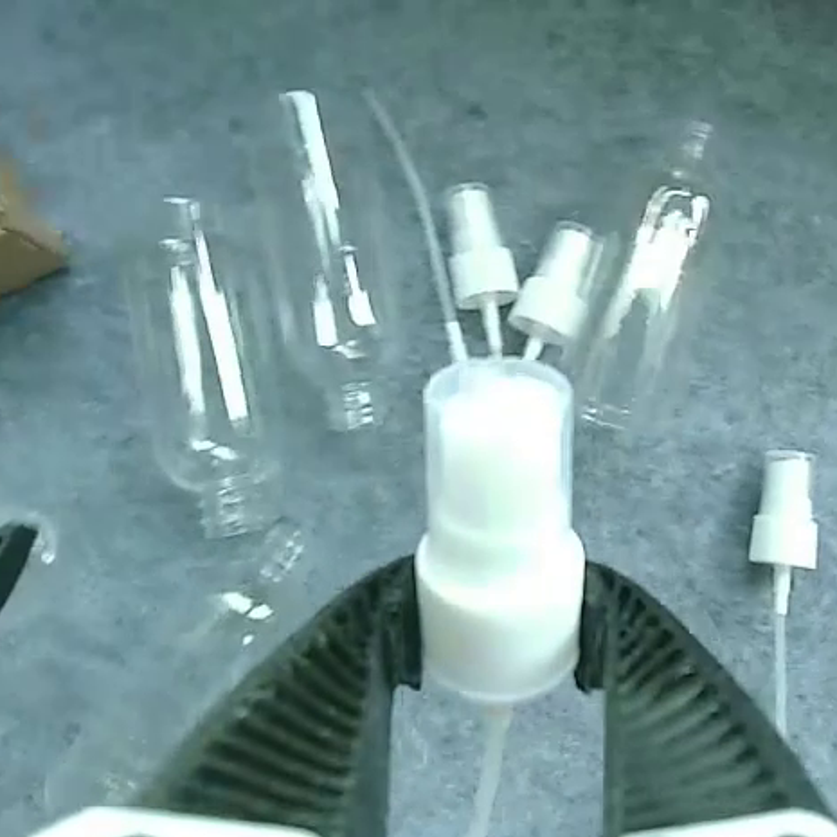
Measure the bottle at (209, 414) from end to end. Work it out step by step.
Actual size ≈ 12.2 cm
Endpoints: (181, 198), (225, 536)
Size in the image = √((225 - 181)² + (536 - 198)²) = 341 px
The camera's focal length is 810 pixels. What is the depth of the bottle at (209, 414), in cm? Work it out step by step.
Depth = focal length · actual size / size in the image = 810 · 12.2 / 341 = 29.0 cm
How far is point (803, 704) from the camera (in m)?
0.297
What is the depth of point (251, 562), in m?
0.287
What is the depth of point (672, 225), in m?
0.306
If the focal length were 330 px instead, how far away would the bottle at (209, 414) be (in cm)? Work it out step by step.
Depth = focal length · actual size / size in the image = 330 · 12.2 / 341 = 11.8 cm
